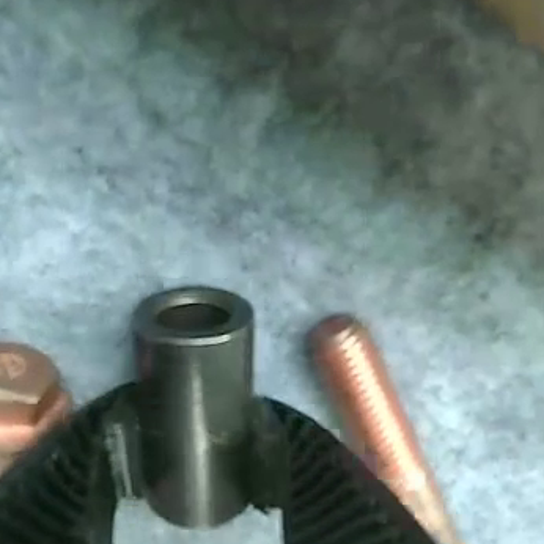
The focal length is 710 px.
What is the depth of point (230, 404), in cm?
10.2
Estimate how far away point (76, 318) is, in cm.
11.2
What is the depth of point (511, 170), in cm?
10.1
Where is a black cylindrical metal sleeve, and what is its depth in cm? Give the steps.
Position in the image: (211, 387)
Edge pixels: (192, 288), (192, 525)
Apparent span = 525 − 288 = 237 px
Actual span ≈ 3.6 cm
Distance from the camera = focal length × actual span / apparent span = 710 × 3.6 / 237 = 10.8 cm
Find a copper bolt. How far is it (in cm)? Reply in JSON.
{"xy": [5, 395], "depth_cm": 10.8}
